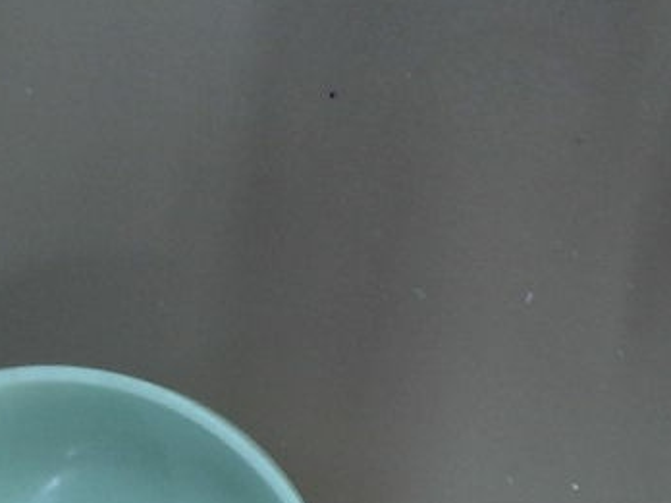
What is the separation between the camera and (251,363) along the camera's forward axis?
259 millimetres

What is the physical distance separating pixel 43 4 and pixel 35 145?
0.132 ft

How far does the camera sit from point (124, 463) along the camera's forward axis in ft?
0.814

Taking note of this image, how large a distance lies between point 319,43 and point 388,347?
0.089m

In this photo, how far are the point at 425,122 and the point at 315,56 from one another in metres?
0.036

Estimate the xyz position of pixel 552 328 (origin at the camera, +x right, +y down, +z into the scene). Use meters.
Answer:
(0.062, 0.022, 0.252)

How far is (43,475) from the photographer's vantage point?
0.247 meters

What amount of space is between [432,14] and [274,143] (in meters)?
0.058

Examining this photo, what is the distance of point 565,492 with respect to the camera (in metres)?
0.250

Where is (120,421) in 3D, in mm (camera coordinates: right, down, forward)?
(-58, 46, 241)

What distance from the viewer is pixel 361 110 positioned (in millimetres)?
258

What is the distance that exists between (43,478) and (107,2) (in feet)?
0.447

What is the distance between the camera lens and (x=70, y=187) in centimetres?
26.5

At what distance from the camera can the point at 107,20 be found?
26.5cm

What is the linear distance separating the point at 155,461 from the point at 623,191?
0.152m

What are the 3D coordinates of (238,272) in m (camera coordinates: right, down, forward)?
(-0.028, 0.006, 0.260)

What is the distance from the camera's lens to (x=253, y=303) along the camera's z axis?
0.260m

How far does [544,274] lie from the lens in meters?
0.252
